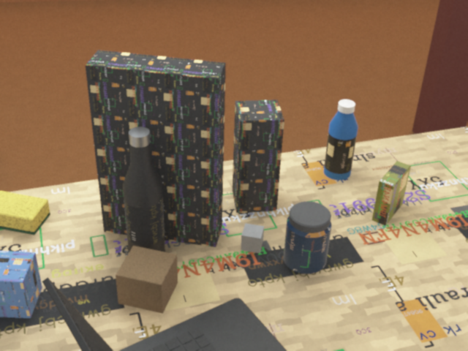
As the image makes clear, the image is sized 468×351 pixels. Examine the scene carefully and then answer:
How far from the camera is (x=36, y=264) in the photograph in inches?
38.35

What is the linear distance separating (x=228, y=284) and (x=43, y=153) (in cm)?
195.8

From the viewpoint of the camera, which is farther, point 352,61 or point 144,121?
point 352,61

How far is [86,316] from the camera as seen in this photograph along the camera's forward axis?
962 mm

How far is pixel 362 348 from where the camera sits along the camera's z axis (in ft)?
3.040

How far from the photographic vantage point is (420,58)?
3687 mm

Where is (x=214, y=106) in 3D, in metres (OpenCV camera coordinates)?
(-0.028, -0.099, 0.941)

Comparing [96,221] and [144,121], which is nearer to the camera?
[144,121]

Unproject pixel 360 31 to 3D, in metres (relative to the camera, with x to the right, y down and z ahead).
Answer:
(0.768, -0.875, 3.985)

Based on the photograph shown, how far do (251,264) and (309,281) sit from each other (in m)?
0.098

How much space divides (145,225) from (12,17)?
3.405m

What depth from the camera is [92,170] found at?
2.701 meters

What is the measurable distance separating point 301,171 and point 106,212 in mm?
402

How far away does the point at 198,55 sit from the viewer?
364.5 cm

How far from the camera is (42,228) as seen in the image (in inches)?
44.17

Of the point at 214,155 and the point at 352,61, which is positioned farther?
the point at 352,61

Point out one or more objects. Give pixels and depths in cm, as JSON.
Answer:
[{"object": "bottle", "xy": [143, 195], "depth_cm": 97.7}]

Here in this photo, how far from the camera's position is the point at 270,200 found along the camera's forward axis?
3.818 feet
